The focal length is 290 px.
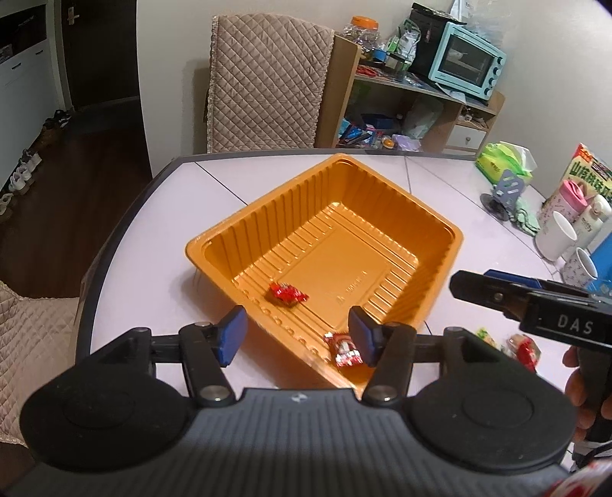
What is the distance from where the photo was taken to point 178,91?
3.449 ft

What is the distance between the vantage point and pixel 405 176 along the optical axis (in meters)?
0.533

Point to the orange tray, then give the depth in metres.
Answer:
[383, 199], 0.389 metres

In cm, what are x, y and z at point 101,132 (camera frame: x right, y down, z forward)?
(-159.2, -88.1, 177.0)

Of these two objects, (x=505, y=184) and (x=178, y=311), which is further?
(x=505, y=184)

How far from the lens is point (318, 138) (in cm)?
112.2

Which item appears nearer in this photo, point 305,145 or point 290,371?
point 290,371

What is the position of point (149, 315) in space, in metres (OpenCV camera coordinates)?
(-0.161, 0.080, 0.269)

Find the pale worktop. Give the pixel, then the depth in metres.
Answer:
[161, 237], 0.338 metres

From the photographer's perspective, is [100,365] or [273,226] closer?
[100,365]

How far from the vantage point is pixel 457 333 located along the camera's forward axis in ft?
0.278

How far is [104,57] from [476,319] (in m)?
2.961

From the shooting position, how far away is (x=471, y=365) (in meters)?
0.064

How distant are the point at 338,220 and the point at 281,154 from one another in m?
0.182

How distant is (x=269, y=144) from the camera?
1101mm

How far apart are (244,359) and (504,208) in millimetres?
639

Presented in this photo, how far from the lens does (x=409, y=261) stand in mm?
379

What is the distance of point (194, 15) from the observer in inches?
31.21

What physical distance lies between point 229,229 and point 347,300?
15.6cm

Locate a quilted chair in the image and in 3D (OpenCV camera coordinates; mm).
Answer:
(264, 84), at (-125, -569, 917)
